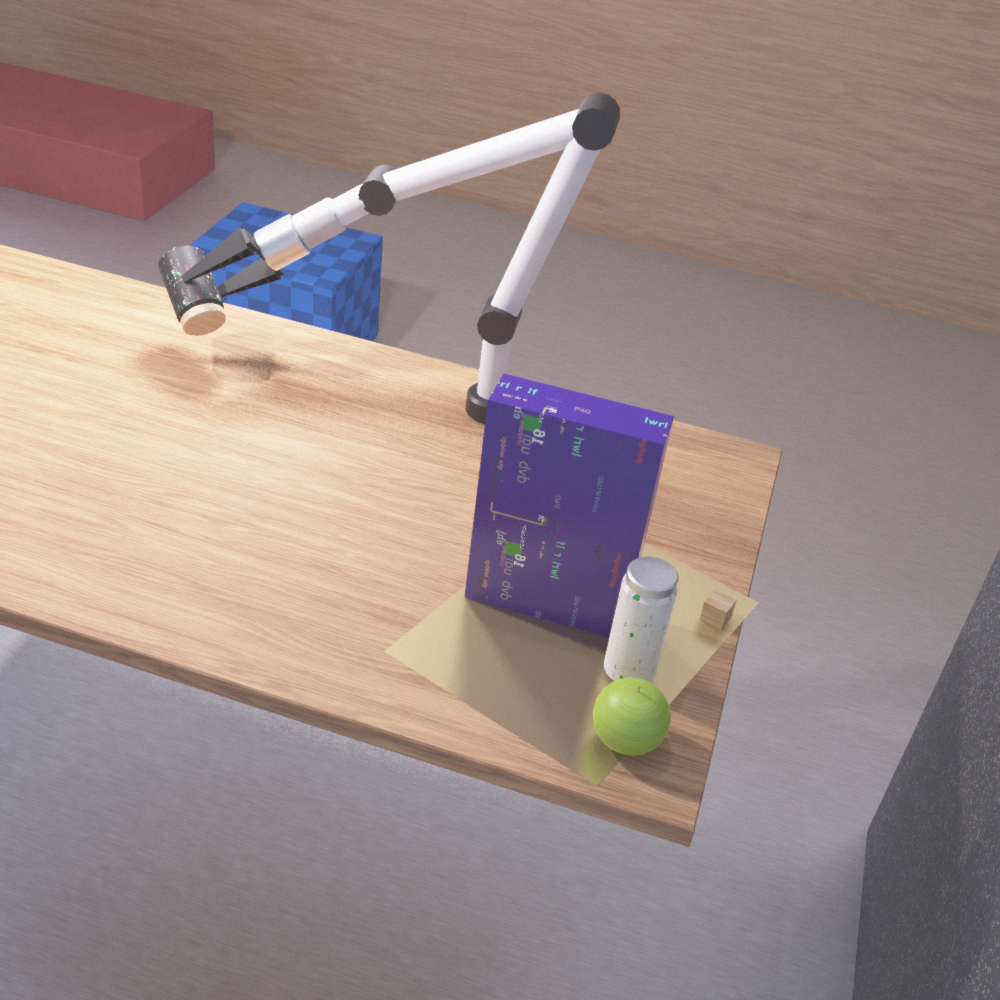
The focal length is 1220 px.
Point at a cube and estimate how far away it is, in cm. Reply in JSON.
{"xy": [718, 609], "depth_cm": 145.3}
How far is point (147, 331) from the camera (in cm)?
185.5
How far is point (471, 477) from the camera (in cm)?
165.3
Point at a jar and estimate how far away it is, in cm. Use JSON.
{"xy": [193, 294], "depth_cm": 171.5}
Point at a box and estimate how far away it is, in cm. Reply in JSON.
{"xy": [562, 501], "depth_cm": 133.9}
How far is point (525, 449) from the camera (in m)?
1.31
